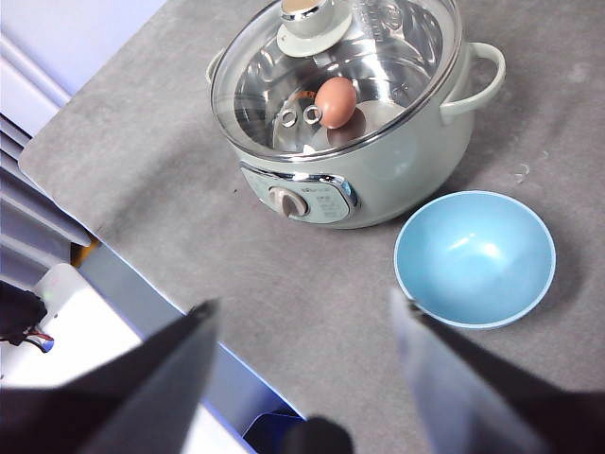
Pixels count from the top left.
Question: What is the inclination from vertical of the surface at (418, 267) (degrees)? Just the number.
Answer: 33

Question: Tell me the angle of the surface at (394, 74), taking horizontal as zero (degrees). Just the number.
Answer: 68

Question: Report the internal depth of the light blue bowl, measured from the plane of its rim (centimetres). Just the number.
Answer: 5

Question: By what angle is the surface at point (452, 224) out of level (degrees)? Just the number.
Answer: 60

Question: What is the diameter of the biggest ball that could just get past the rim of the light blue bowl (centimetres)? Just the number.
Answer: 11

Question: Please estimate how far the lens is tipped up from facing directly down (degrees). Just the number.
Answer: 36

